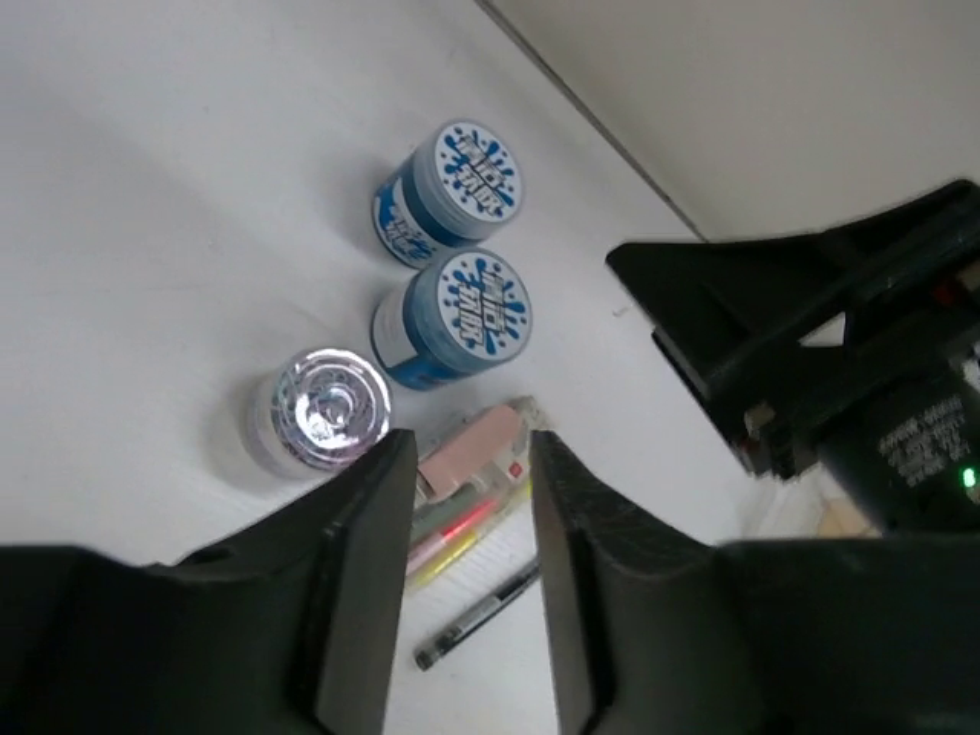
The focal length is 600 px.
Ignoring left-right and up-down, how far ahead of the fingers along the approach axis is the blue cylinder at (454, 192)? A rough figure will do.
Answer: roughly 0.19 metres
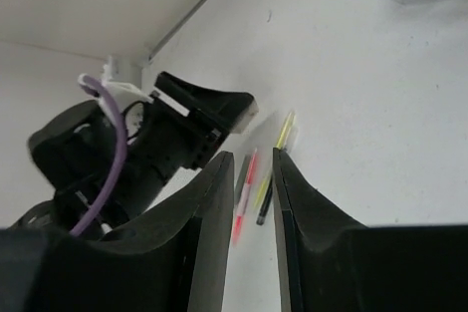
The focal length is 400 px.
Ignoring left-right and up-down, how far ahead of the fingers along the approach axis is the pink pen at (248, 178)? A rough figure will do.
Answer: roughly 0.20 metres
